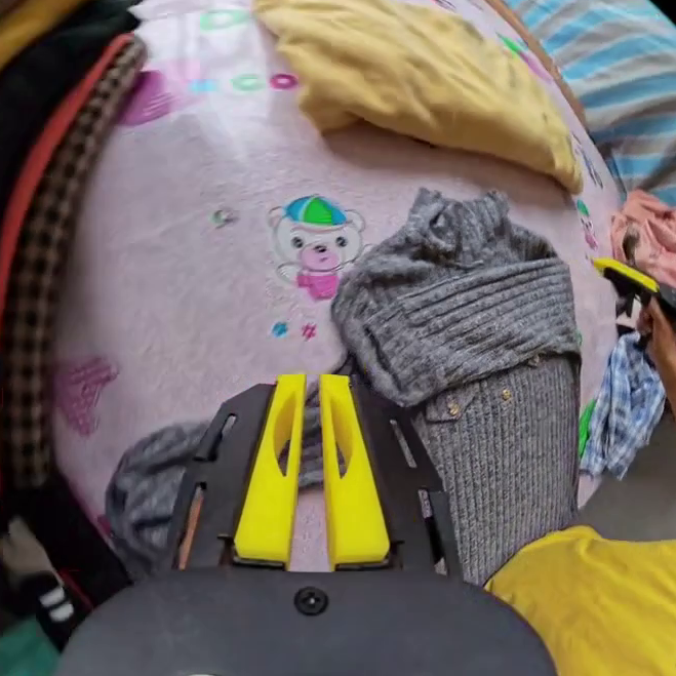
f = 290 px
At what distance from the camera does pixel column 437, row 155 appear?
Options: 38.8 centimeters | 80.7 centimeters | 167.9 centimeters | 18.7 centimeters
38.8 centimeters

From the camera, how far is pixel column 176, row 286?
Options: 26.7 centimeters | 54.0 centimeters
26.7 centimeters

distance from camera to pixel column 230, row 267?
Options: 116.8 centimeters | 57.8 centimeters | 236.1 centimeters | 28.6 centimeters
28.6 centimeters

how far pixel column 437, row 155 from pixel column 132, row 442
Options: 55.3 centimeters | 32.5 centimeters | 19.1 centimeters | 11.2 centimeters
55.3 centimeters

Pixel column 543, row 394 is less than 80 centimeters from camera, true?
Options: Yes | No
Yes

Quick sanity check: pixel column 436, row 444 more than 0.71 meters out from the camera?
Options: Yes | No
No

